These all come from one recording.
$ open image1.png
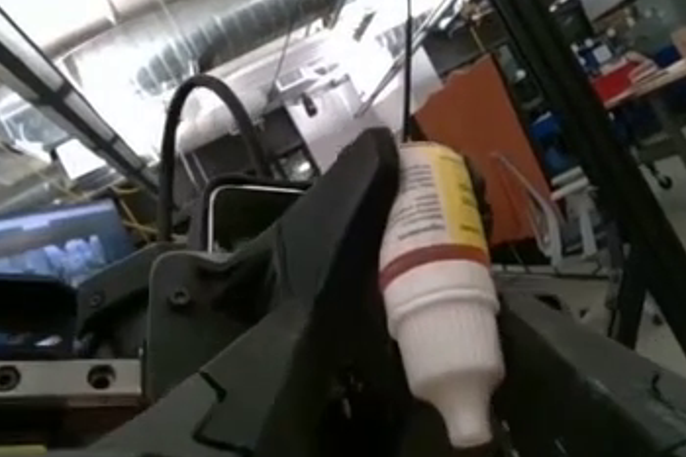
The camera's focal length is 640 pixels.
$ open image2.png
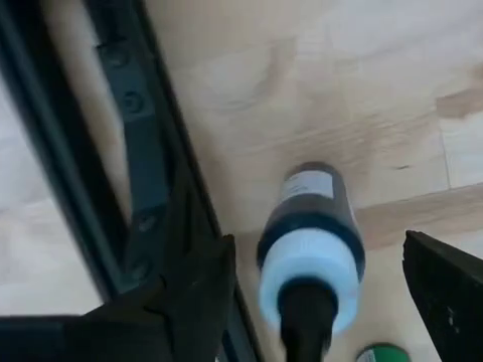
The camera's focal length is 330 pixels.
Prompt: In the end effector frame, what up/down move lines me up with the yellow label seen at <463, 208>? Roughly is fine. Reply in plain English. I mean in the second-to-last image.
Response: 0.02 m up relative to the gripper axis.

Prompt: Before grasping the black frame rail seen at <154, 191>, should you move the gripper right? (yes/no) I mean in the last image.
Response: No

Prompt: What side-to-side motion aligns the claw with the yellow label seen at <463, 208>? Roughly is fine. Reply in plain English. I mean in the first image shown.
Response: Best guess: 0.01 m to the right.

